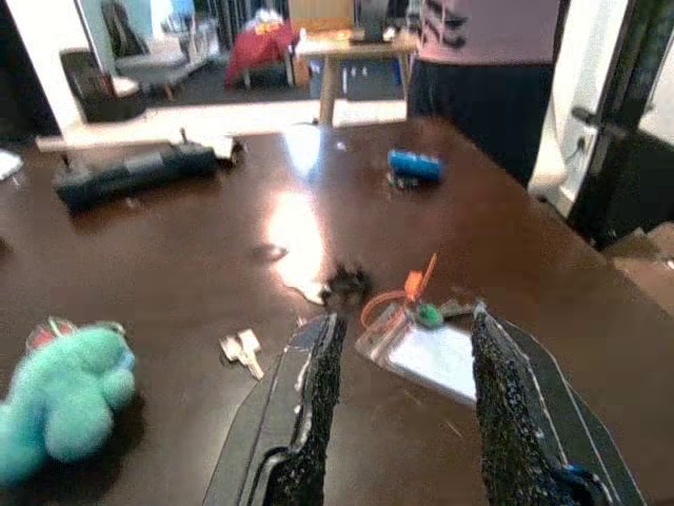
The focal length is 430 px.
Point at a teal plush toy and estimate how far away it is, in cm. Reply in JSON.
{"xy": [64, 395], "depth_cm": 24.1}
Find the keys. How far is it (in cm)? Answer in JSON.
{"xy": [241, 349], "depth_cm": 31.8}
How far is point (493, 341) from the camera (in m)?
0.096
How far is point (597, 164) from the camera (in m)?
1.163
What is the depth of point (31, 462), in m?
0.234
